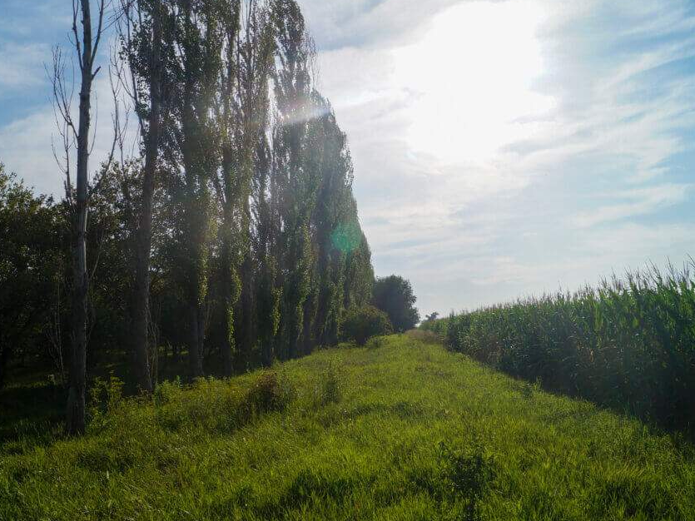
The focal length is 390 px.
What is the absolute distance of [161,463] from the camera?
5.33 meters

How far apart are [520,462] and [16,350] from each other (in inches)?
683

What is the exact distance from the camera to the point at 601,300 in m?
9.97

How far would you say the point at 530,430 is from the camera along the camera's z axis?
5.74 metres

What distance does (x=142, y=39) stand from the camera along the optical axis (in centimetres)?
1264

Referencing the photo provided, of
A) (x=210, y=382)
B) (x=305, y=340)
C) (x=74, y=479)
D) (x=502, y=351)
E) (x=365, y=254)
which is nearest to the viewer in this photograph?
(x=74, y=479)

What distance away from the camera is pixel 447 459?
4200mm

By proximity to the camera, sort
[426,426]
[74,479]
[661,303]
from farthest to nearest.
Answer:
1. [661,303]
2. [426,426]
3. [74,479]

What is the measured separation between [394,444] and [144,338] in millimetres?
7488

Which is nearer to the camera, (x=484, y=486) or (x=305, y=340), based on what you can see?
(x=484, y=486)

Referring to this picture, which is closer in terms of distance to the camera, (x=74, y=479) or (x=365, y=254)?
(x=74, y=479)

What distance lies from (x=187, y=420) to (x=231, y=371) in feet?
28.5

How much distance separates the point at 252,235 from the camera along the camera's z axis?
18.6 m

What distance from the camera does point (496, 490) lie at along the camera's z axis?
399 centimetres

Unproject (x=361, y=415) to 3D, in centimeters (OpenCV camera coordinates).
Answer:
(23, 280, 700)

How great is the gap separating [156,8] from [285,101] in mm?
12864

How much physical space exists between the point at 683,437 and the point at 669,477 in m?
2.38

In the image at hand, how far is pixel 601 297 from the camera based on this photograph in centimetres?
1012

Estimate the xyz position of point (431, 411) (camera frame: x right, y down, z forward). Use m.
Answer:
(1.46, 2.67, 6.94)

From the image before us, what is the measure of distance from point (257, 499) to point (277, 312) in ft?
52.8

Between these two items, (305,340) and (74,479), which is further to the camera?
(305,340)

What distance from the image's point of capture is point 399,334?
35.1 meters

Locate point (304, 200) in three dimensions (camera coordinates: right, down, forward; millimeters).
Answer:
(-2420, -3245, 20972)
